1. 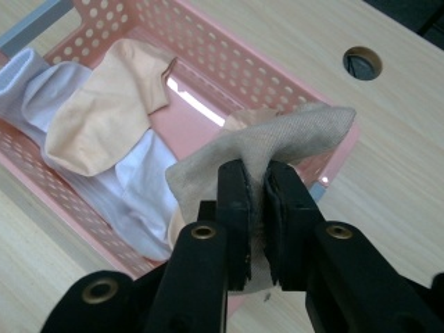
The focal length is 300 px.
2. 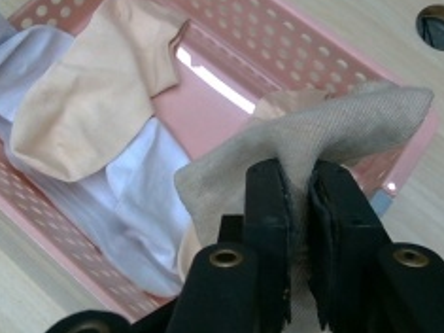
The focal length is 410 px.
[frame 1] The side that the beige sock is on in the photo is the left.
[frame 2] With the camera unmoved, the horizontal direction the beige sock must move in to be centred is right.
